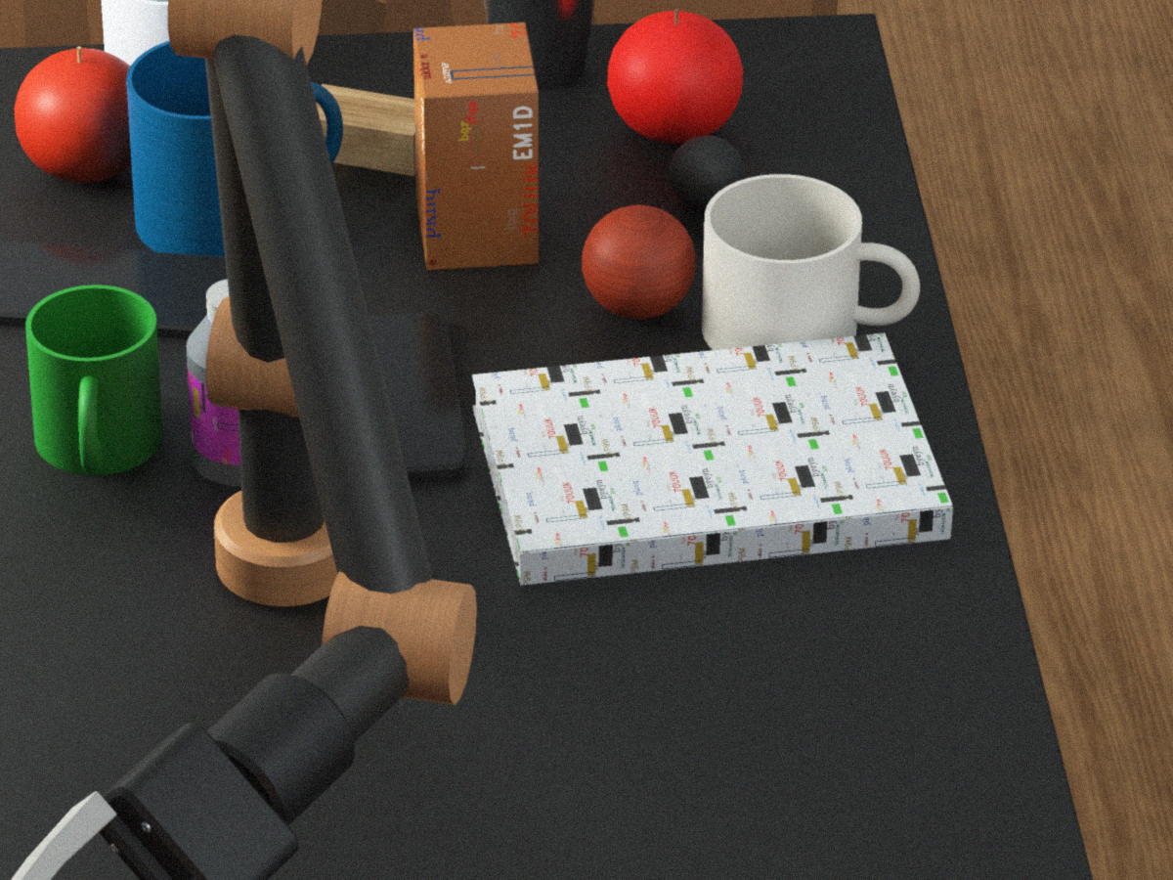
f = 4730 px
The picture puts the ball at column 638, row 262 at a depth of 9.0 ft.
The distance between the lens and the book at column 708, row 459 is 8.6 ft.
In terms of distance to the camera, between the mug at column 790, row 265 and point column 334, row 275 the larger belongs to the mug at column 790, row 265.
The vector from the ball at column 638, row 262 to the mug at column 790, row 265 has a length of 0.3 ft.
Looking through the camera, point column 1137, row 616 is about 11.6 ft away.
The camera is separated from point column 138, row 823 by 7.1 ft.
Measured from the camera, point column 728, row 509 is 8.5 ft away.
The range from the camera to point column 732, row 305 is 8.9 ft.
